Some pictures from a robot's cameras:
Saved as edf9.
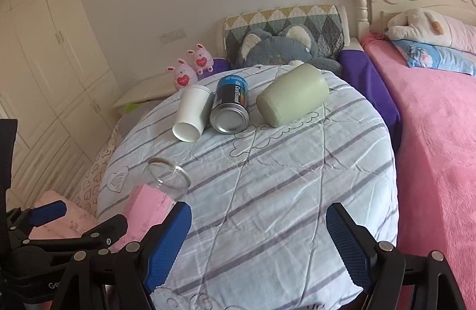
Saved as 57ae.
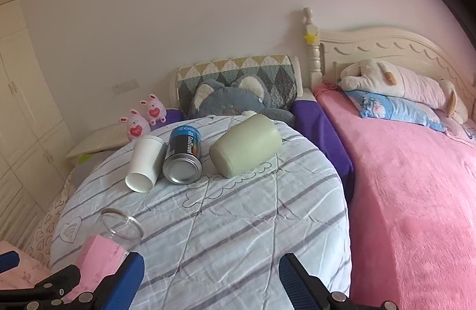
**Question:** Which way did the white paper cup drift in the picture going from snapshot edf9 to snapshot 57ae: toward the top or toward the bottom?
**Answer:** toward the bottom

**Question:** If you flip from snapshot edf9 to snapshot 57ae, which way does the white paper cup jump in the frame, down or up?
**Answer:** down

